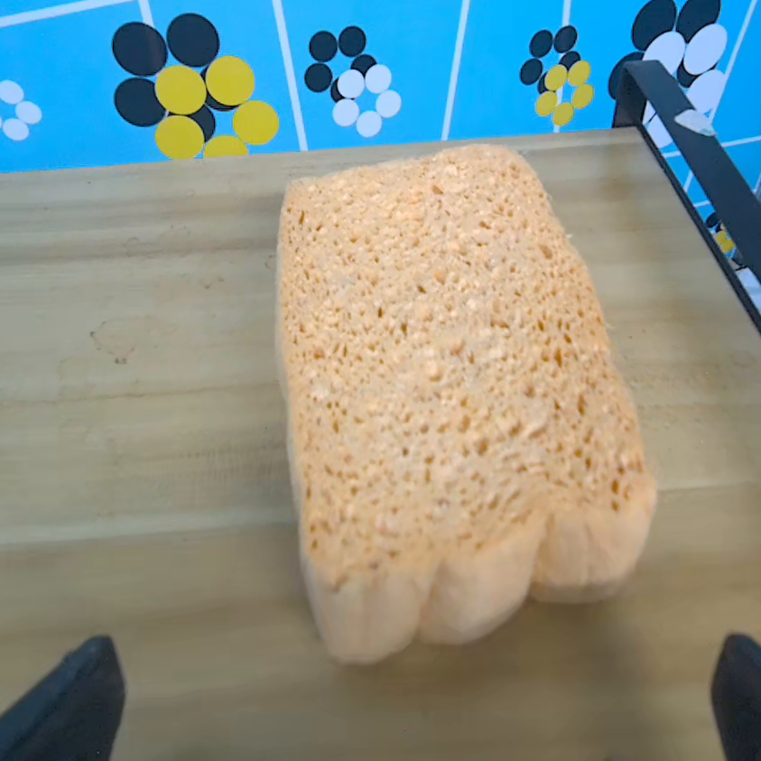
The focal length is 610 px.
**how wide is the tan sponge at column 474, row 487, more than 100mm? Reply YES or NO.**
NO

**Along its longest axis, how long is the tan sponge at column 474, row 487? Roughly is fine.**
approximately 111mm

**Give me the depth of the tan sponge at column 474, row 487. Roughly is fine.**
approximately 105mm

